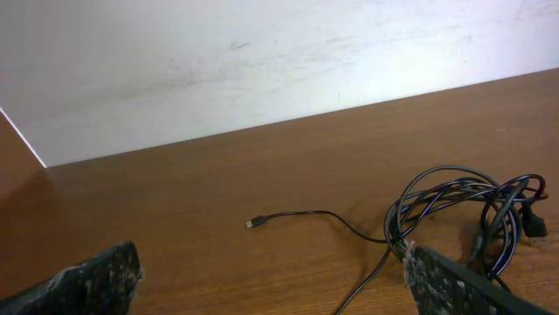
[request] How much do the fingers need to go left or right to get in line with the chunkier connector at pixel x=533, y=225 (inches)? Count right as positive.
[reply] +9.2
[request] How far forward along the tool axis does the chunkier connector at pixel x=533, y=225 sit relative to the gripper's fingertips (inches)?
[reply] 5.3
